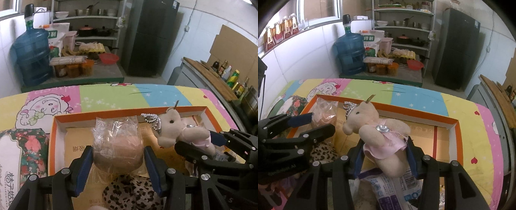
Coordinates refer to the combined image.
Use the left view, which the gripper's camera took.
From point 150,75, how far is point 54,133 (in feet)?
6.811

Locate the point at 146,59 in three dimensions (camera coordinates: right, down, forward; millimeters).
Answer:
(289, -736, 1785)

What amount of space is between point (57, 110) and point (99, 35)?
1.721 metres

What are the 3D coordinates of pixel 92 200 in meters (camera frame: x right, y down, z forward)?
(-0.039, 0.106, 0.092)

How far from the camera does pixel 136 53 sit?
1.660 m

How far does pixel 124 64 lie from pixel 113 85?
5.906ft

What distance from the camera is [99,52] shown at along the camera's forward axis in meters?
1.091

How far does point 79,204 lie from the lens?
8.5 centimetres

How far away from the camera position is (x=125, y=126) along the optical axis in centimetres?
11.6

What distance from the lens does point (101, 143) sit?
10.2 cm

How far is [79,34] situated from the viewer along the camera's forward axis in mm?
1368

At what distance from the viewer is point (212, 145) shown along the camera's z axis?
0.362ft

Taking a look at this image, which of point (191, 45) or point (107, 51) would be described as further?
point (191, 45)

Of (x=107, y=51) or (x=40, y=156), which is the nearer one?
(x=40, y=156)

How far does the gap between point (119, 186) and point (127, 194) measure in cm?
1.3

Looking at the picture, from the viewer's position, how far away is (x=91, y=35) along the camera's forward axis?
1.446 meters
